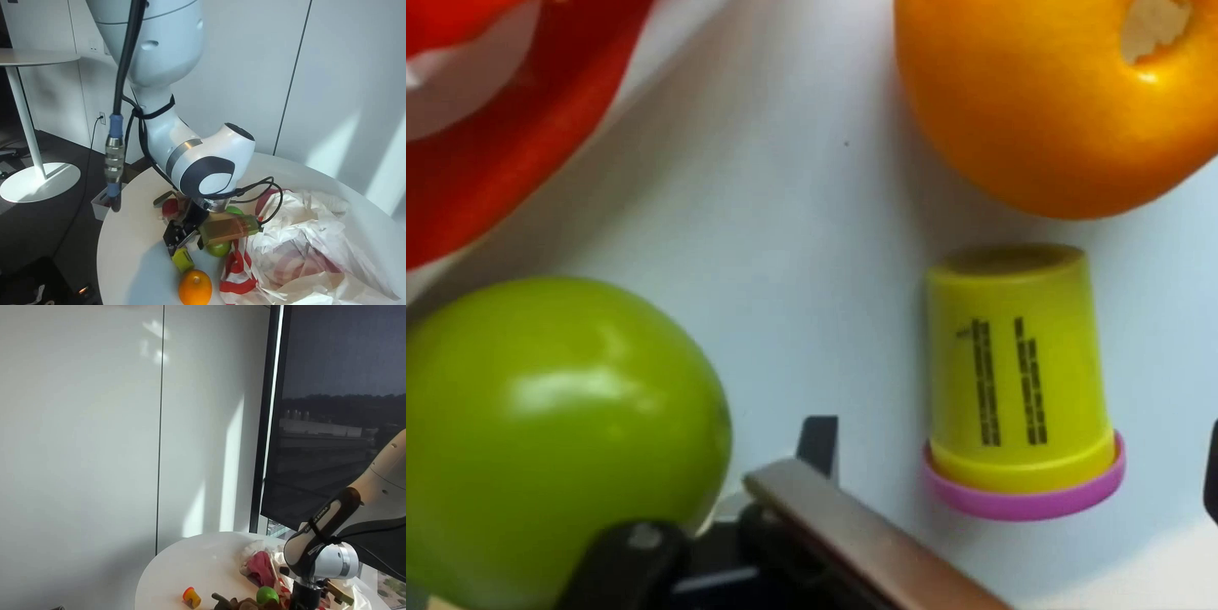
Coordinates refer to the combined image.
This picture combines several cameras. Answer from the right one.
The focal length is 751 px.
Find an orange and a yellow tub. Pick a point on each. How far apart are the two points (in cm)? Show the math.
Orange: at (1088, 96), depth ~ 12.4 cm
Yellow tub: at (1016, 370), depth ~ 17.1 cm
Offset across the image ~ 4.7 cm
Depth offset = 17.1 - 12.4 = 4.7 cm
Total distance = sqrt(offset across the image**2 + depth offset**2) = sqrt(4.7**2 + 4.7**2) = 6.6 cm
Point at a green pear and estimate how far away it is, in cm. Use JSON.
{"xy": [546, 433], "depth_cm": 13.2}
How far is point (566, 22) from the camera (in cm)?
12.9
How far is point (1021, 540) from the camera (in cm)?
23.8
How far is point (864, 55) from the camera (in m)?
0.168
